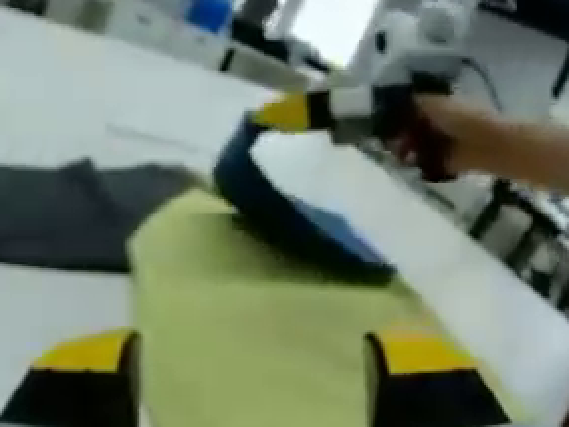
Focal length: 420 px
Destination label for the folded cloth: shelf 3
Say which is nearer to the lens: point [244, 96] or point [72, 380]. point [72, 380]
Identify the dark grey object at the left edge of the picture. It is a piece of dark grey fabric lying on the table.
camera-to-point [318, 34] minus camera-to-point [413, 108]? Measure in millimetres. 5024
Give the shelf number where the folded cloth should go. The folded cloth should go on shelf 3.
How much is the distance from the point near [272, 376] to the point near [282, 203]? Measure in millimetres. 165
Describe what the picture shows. A gripper with yellow and black fingers holds up part of a dark blue cloth over a yellow-green cloth on a white table, with a dark grey cloth to the left and another gripper's fingertips at the bottom.
Hey, which is nearer the camera, the point near [272, 376] or the point near [282, 203]? point near [272, 376]
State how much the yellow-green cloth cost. Can't tell from the photo.
